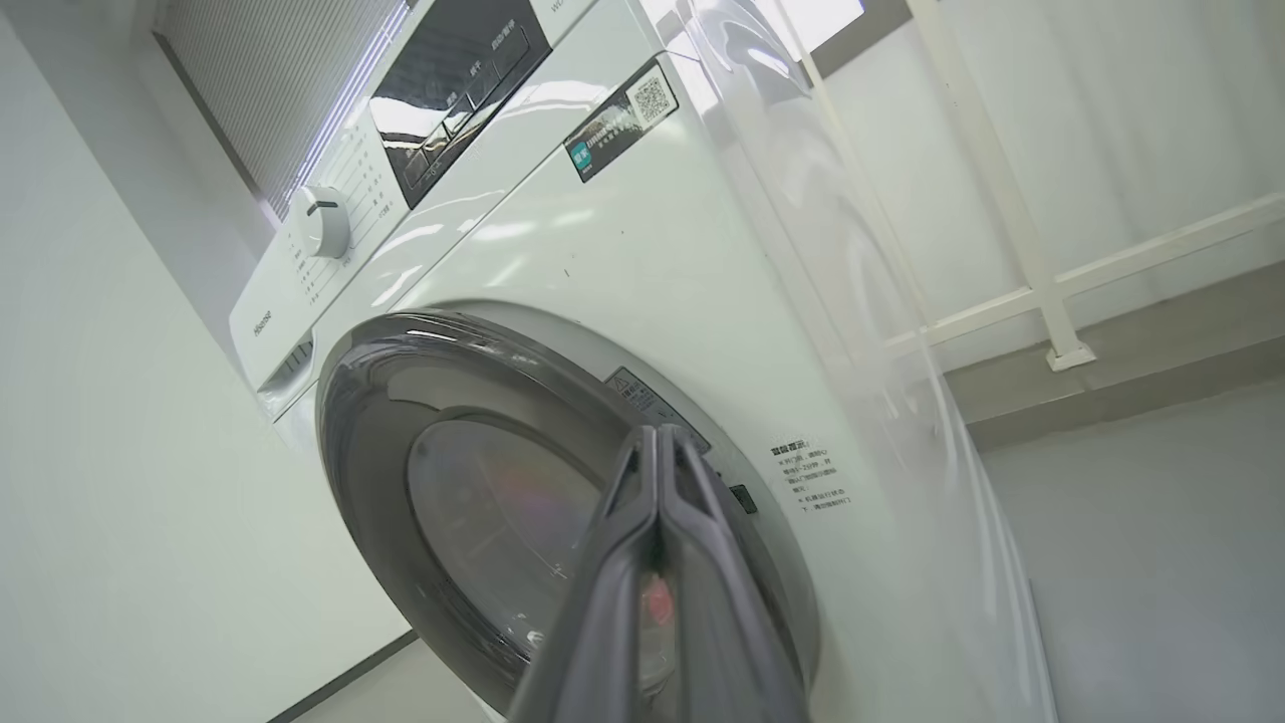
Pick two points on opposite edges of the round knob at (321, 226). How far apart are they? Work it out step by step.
Physical span ≈ 4.3 cm
Opposite edges: (321, 187), (321, 256)
Span in pixels = 256 - 187 = 69 px
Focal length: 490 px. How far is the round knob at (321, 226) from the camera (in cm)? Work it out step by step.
Distance = focal length · physical span / span in pixels = 490 · 4.3 / 69 = 30.5 cm
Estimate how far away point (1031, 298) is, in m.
0.920
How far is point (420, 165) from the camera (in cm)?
27.8
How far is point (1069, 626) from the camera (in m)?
0.599
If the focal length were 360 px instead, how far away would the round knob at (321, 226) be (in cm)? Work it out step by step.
Distance = focal length · physical span / span in pixels = 360 · 4.3 / 69 = 22.4 cm
